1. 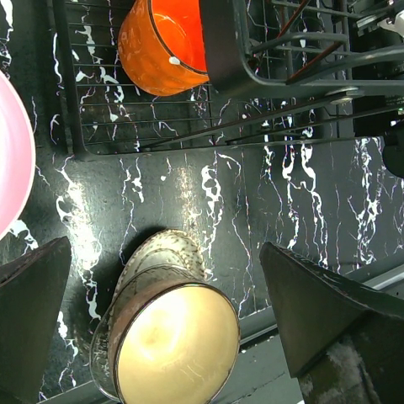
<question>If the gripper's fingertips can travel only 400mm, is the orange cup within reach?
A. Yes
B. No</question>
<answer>A</answer>
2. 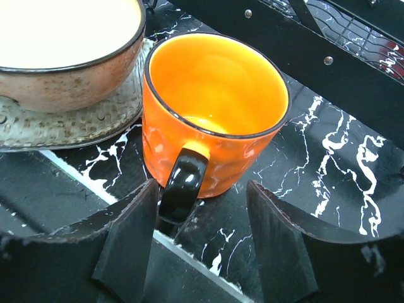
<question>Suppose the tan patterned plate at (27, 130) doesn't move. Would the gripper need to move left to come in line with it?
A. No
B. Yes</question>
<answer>B</answer>
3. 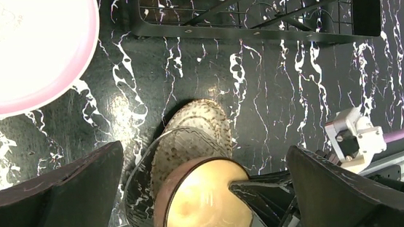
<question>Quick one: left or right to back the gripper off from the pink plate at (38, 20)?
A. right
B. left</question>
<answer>A</answer>
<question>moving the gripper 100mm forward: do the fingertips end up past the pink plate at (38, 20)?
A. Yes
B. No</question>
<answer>B</answer>
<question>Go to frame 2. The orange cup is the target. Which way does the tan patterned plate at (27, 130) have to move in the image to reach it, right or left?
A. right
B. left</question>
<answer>A</answer>
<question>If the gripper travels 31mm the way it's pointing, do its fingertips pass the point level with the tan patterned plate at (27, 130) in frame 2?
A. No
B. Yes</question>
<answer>A</answer>
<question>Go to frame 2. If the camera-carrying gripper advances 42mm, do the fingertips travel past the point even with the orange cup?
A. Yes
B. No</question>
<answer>B</answer>
